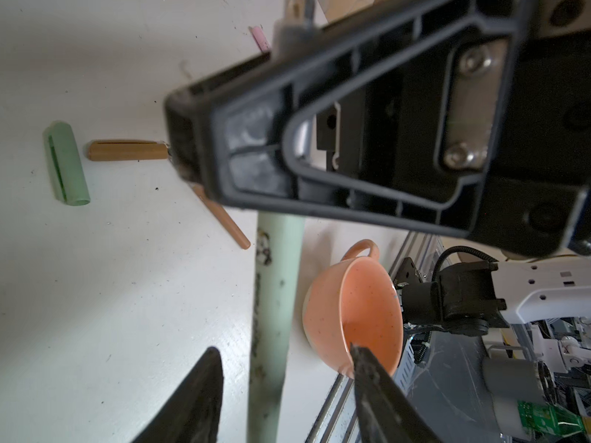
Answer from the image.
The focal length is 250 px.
Can you tell how far point column 540, row 405 is from the camera?
approx. 57.6 centimetres
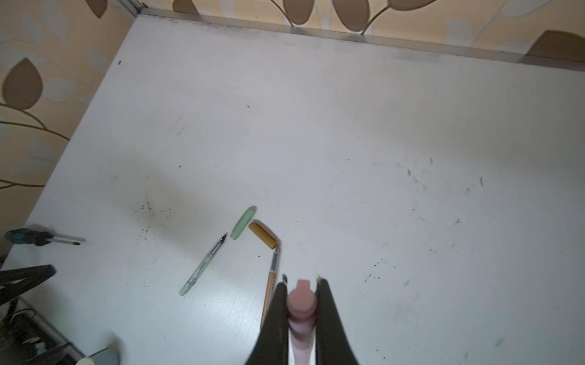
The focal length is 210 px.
Can you tell how far point column 144, row 121 is from the camera?
approx. 48.2 centimetres
